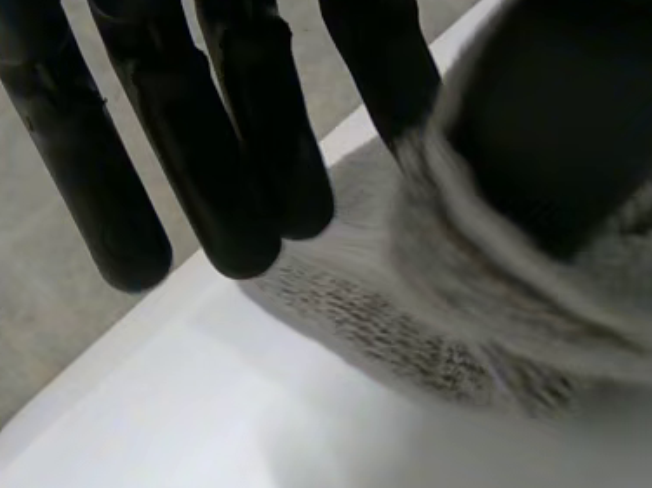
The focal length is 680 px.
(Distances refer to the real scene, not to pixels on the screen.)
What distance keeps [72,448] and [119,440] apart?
71mm

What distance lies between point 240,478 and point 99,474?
0.136 m

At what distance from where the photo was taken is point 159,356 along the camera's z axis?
43.2cm

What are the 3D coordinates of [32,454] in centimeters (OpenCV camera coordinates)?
(-20.5, 14.7, 47.0)

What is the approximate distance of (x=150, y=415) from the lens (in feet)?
1.168

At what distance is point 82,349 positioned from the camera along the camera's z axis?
64.6 cm

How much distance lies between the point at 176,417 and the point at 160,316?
8.04 inches

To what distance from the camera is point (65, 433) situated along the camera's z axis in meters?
0.446

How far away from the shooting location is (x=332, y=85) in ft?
2.186

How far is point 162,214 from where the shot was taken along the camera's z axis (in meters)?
0.646

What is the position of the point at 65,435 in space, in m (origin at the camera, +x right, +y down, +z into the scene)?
(-0.172, 0.127, 0.446)

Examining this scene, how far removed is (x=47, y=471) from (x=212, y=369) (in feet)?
0.490

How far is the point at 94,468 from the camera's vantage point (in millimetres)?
356

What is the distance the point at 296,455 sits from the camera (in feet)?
0.748

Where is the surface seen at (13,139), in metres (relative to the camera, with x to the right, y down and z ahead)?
(-0.272, -0.090, 0.601)

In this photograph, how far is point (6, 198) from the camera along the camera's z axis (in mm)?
608
